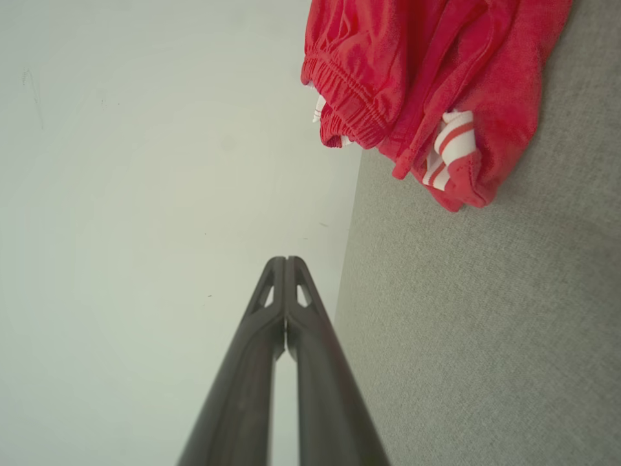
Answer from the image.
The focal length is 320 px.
[request] The point at [611, 107] and the point at [490, 134]: which is further from the camera?
[reply] point at [490, 134]
[request] How far does the camera sit from the point at [172, 335]? Use centimeters. Roughly is fine.
[reply] 73
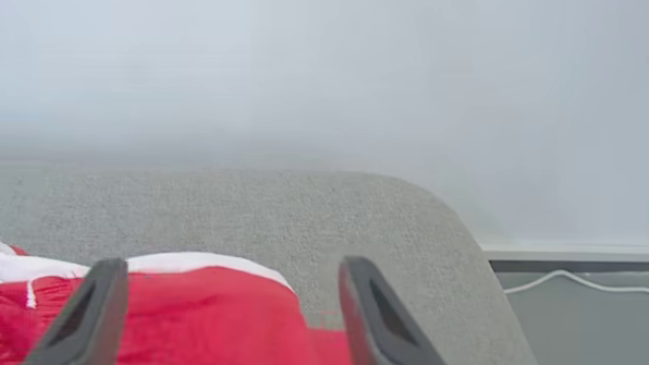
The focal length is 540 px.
[request] The point at [329, 282] and the point at [486, 169]: which is further from the camera?
[reply] point at [486, 169]
[request] How far does the camera sit from the point at [112, 282]? Use centimeters. Roughly is fine.
[reply] 9
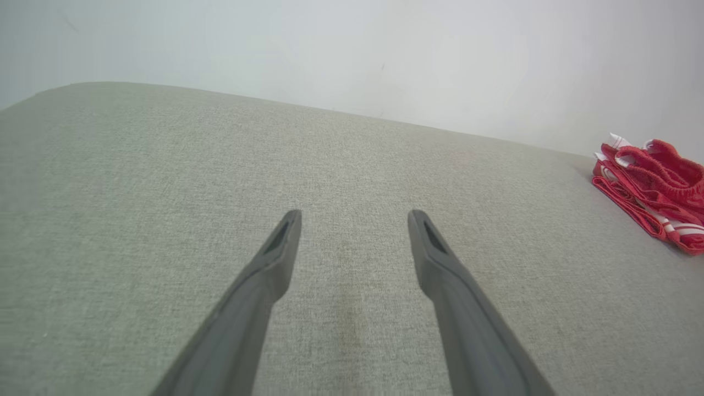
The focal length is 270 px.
[request] The point at [88, 147] and the point at [574, 209]: which is further from the camera?
[reply] point at [574, 209]
[request] How far does the camera sit from the point at [122, 254]? Use centimeters. Roughly is fine.
[reply] 15
